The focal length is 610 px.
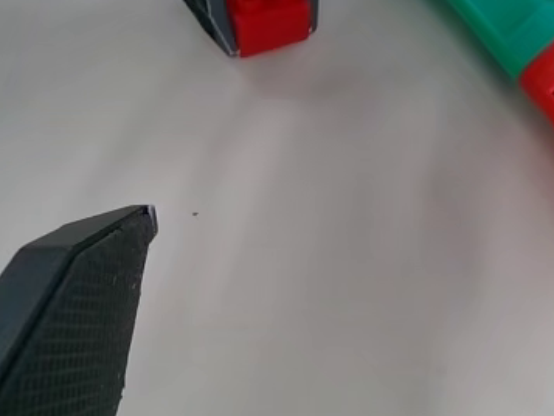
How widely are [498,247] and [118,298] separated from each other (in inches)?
6.43

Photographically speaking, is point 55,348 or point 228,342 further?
point 228,342

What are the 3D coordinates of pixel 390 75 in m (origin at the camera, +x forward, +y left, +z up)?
(0.270, -0.051, 0.060)

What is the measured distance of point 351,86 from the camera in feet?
0.872

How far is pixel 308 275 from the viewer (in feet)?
0.696

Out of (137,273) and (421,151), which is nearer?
(137,273)

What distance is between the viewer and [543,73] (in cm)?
22.1

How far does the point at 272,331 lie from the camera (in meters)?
0.200

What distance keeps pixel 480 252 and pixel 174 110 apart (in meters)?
0.134

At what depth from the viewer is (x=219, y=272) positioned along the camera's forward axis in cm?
21.3

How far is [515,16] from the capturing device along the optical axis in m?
0.241

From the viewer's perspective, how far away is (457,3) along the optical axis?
0.262m

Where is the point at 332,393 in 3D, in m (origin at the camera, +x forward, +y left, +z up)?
(0.188, -0.017, -0.056)

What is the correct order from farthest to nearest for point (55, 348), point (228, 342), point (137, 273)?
1. point (228, 342)
2. point (137, 273)
3. point (55, 348)

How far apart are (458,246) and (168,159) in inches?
4.50

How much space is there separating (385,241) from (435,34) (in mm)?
122

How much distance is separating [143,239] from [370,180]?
0.475 feet

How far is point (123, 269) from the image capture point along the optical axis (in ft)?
0.308

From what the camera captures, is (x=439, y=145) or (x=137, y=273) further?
(x=439, y=145)

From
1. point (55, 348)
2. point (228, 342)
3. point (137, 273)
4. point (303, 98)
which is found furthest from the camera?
point (303, 98)

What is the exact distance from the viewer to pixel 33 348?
6.6 cm

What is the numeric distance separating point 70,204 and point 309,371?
10.4cm

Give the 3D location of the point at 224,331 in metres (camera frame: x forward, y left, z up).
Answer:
(0.200, 0.016, -0.039)
